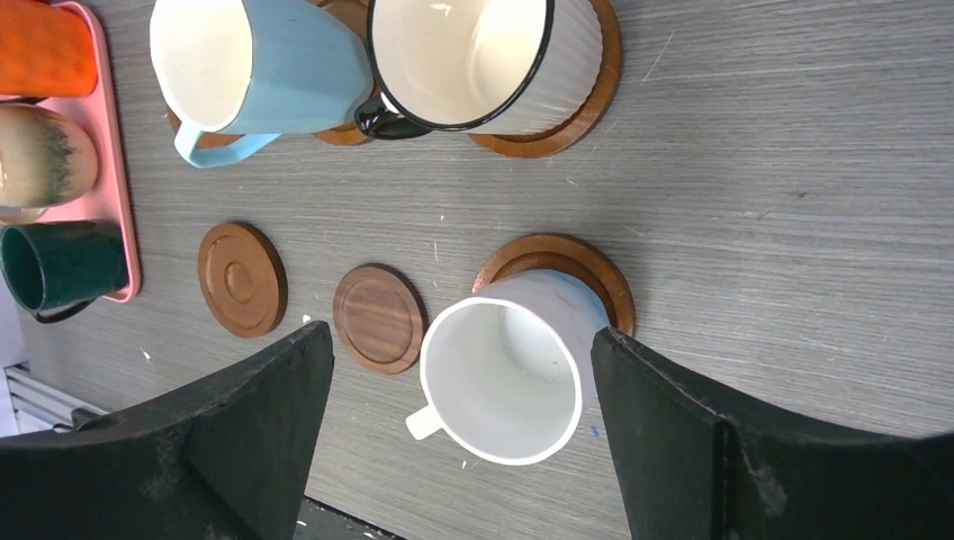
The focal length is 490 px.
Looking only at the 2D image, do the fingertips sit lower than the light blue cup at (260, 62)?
Yes.
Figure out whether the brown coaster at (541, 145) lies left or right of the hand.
Right for the brown coaster at (541, 145).
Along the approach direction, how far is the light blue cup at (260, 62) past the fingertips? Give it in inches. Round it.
About 6 in, forward only.
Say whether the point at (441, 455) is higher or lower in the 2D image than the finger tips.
In the 2D image, the point at (441, 455) appears lower than the finger tips.
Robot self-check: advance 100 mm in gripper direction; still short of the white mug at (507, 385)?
no
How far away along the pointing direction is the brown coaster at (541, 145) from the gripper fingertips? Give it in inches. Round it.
Something like 6 in.
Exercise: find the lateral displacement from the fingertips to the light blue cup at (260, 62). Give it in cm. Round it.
10 cm left.
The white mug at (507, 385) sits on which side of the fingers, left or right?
My answer: right.
